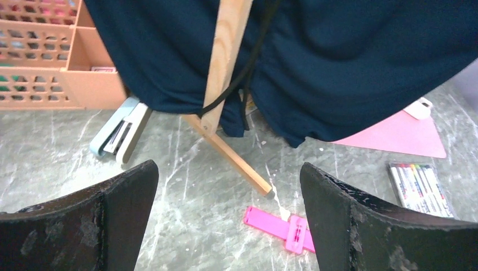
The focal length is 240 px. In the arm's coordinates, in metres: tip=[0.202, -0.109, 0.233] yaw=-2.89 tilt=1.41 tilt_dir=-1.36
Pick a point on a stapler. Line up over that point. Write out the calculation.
Stapler: pixel (115, 140)
Where the gripper would land: (193, 226)
Offset right in the picture ~ -0.126 m
Offset up in the picture ~ 0.105 m
Picture right, in the arm's axes = (cos(yaw), sin(yaw)) = (cos(-2.89), sin(-2.89)) = (-0.969, -0.249)
Picture up, in the arm's axes = (-sin(yaw), cos(yaw)) = (0.249, -0.969)
Move = offset right * picture right + offset up * picture up = -0.126 * (-0.969, -0.249) + 0.105 * (0.249, -0.969) = (0.148, -0.070) m
Goal = tip + move = (0.202, -0.109) + (0.148, -0.070) = (0.350, -0.179) m
Distance to move = sqrt(0.148**2 + (-0.070)**2) = 0.164 m
Already lined up (within 0.02 m)? 0.164 >= 0.02, so no
